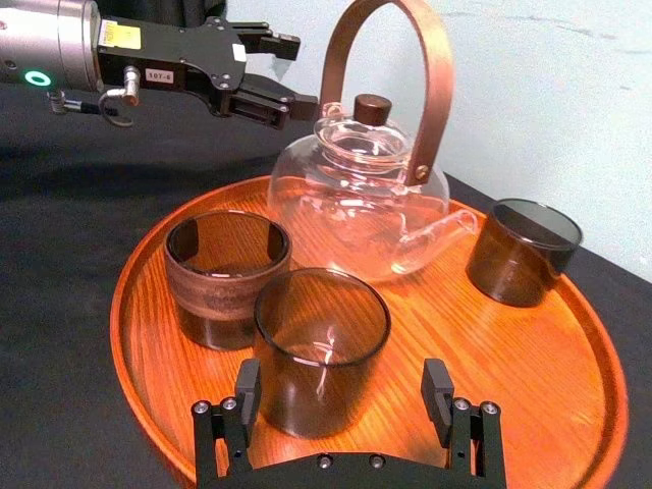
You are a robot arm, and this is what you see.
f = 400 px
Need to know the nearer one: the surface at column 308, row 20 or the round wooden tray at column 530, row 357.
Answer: the round wooden tray at column 530, row 357
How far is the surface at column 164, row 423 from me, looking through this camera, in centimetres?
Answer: about 20.0 centimetres
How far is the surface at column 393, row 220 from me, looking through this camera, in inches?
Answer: about 10.7 inches
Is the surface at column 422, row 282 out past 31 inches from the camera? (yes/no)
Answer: no
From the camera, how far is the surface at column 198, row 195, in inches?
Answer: about 15.6 inches
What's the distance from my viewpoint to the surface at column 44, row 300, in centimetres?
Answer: about 26.3 centimetres
